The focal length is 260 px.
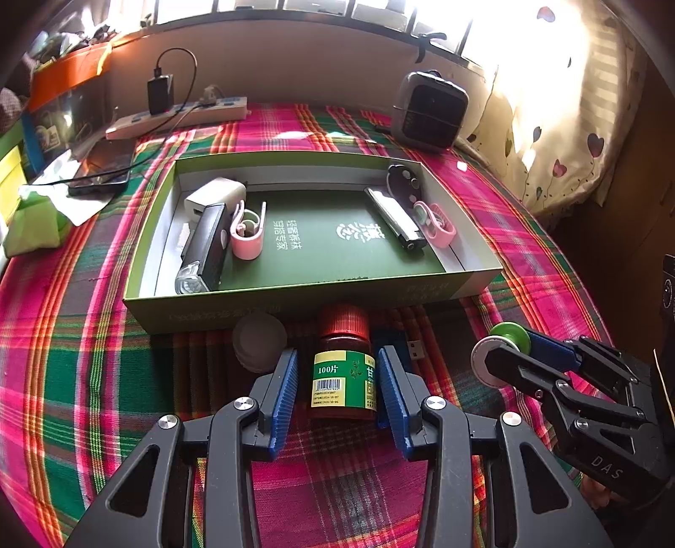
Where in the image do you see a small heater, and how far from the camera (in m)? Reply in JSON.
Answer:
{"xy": [430, 109], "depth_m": 0.318}

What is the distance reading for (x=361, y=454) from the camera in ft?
0.359

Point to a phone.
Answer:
(101,168)

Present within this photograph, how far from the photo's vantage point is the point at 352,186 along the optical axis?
9.41 inches

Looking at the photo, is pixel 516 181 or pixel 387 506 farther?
pixel 516 181

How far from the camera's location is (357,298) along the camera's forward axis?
141 mm

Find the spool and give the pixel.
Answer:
(506, 337)

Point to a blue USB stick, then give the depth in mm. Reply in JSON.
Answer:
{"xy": [397, 337], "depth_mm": 144}

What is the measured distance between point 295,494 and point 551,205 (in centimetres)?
73.7

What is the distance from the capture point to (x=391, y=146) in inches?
13.81

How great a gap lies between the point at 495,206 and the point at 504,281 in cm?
16.5

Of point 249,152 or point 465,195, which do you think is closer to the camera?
point 249,152

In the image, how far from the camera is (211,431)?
0.063 metres

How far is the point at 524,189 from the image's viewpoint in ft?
1.532

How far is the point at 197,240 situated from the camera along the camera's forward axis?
0.134 m

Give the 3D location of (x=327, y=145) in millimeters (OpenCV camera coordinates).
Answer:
(-12, -186, 306)

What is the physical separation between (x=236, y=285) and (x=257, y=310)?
0.037 metres

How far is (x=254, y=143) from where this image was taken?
27.1cm

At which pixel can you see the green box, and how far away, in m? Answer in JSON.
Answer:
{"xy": [295, 299], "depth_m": 0.126}

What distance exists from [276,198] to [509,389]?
0.238m

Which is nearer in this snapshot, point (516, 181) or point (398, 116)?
point (398, 116)

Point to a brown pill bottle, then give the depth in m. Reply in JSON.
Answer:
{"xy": [343, 379], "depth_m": 0.103}

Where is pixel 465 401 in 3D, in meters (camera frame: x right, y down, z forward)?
(0.080, 0.071, 0.136)
